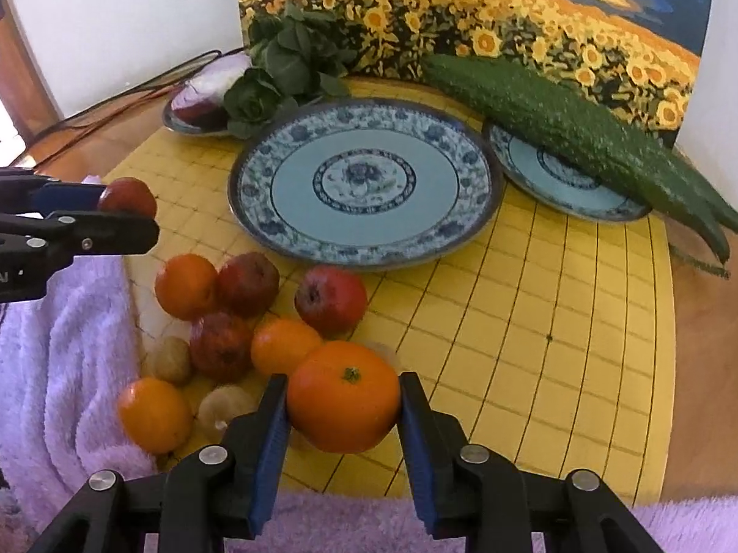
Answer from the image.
To bring the small brown round fruit @ (126, 195) to the orange @ (343, 393), is the motion to the right or to the left in the image?
Right.
To end up at the smaller plate @ (551, 181), should the small brown round fruit @ (126, 195) be nudged left or right?
Right.
which way does the small brown round fruit @ (126, 195) move in the image to get to the orange @ (343, 393), up or down?
Down.
Should the smaller plate @ (551, 181) go down or up in the frame in order to reach the orange @ (343, 393)?
Down.
The orange @ (343, 393) is fixed. To meet it, should the smaller plate @ (551, 181) go farther from the camera or closer to the camera? Reply with one of those two words.
Closer.
Would the robot find the orange @ (343, 393) too wide for its fingers, which open to 0.02 meters? (Y/N)
Y.
Answer farther or closer: relative to the camera, which way must the orange @ (343, 393) move to reach the small brown round fruit @ (126, 195)?
Farther.
